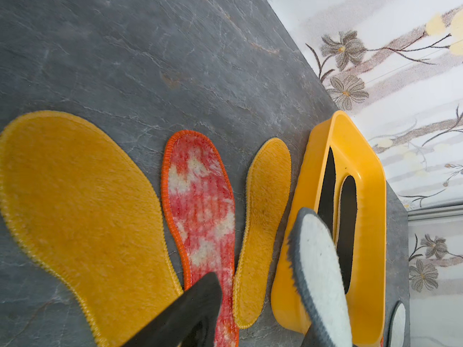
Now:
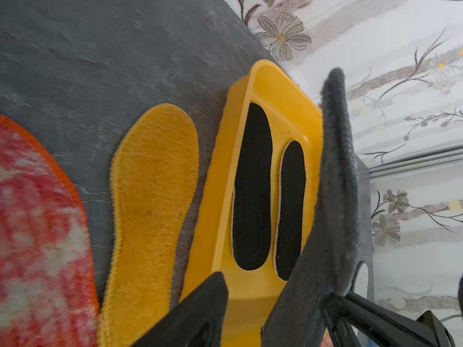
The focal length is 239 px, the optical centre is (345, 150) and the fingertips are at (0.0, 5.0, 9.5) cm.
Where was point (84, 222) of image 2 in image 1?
[233, 210]
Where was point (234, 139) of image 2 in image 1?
[320, 166]
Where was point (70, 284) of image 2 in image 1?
[223, 249]
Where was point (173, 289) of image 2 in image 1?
[269, 273]
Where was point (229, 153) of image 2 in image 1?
[316, 177]
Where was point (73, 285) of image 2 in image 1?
[225, 250]
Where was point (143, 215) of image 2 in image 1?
[260, 212]
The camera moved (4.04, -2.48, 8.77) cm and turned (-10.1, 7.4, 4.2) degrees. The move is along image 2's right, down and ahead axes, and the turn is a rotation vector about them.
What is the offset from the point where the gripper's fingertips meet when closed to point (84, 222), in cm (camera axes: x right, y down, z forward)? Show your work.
In image 1: (233, 210)
Lens distortion: small
With the camera's turn undone = (233, 210) rotated by (10.1, -7.4, -4.2) degrees = (201, 179)
Shift in x = 201 - 84 = 117 px
Pixels from centre = 201 - 345 = -144 px
Depth = (focal length * move right - pixels from centre * move ahead) / shift = (239 * 4.04 - (-144) * 8.77) / 117 = (965.56 - (-1262.88)) / 117 = 2228.44 / 117 = 19.0 cm
Right of the camera: about -20.8 cm
Down from the camera: about 5.4 cm
Offset = (right, down, depth) - fingertips = (-20.8, 5.4, 19.0) - (0.0, 5.0, 9.5) = (-20.8, 0.4, 9.5) cm
Would closing now pinch that exact spot? no
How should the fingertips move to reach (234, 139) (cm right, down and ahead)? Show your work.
In image 1: (320, 166)
Lens distortion: small
With the camera's turn undone = (320, 166) rotated by (10.1, -7.4, -4.2) degrees = (288, 127)
Shift in x = 288 - 234 = 54 px
Pixels from centre = 288 - 345 = -57 px
Depth = (focal length * move right - pixels from centre * move ahead) / shift = (239 * 4.04 - (-57) * 8.77) / 54 = (965.56 - (-499.89)) / 54 = 1465.45 / 54 = 27.1 cm
Right of the camera = (x - centre x) * depth / focal length = (234 - 345) * 27.1 / 239 = -12.6 cm
Down from the camera = (y - centre y) * depth / focal length = (139 - 150) * 27.1 / 239 = -1.2 cm
Offset = (right, down, depth) - fingertips = (-12.6, -1.2, 27.1) - (0.0, 5.0, 9.5) = (-12.6, -6.2, 17.6) cm
Would closing now pinch that exact spot? no
